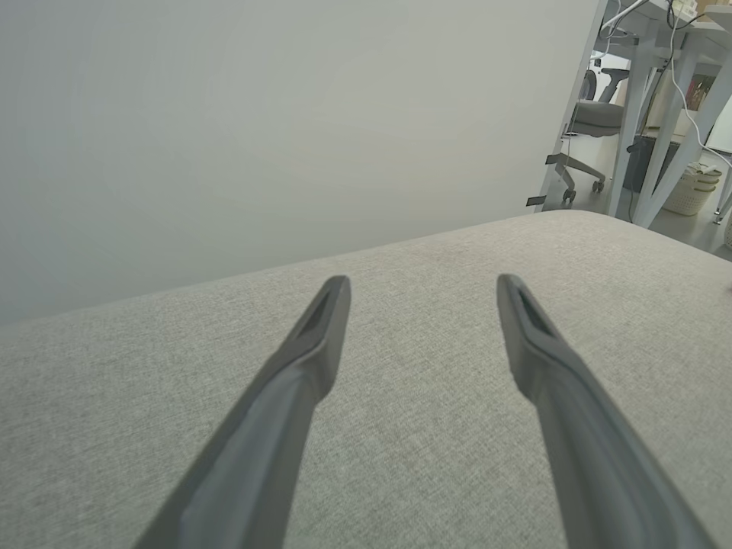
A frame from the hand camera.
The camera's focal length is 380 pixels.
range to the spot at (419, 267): 0.319 m
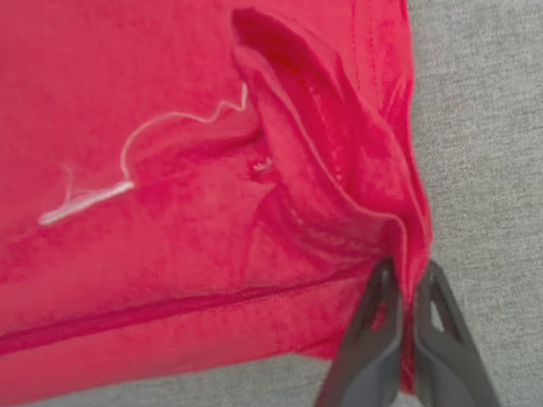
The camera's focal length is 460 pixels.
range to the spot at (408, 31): 0.134 m
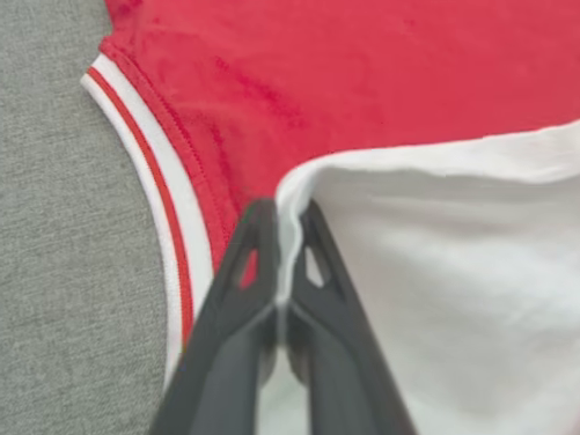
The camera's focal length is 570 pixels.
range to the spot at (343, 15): 0.234 m
